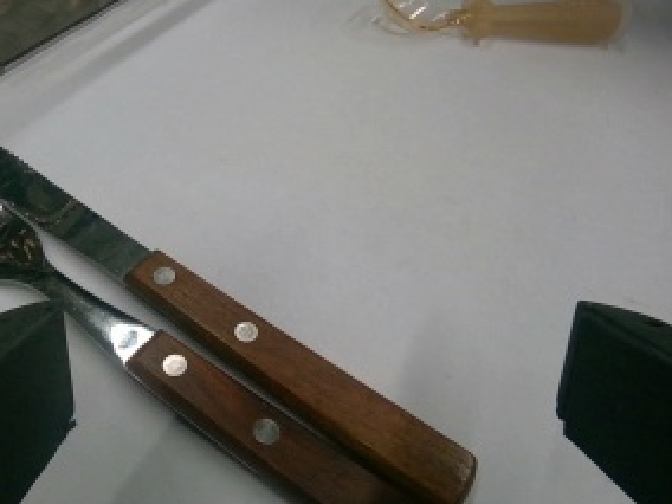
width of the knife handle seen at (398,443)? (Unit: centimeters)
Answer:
1.4 cm
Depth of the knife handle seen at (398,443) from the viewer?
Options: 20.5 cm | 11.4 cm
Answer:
11.4 cm
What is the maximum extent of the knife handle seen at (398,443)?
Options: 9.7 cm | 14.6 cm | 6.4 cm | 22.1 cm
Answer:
9.7 cm
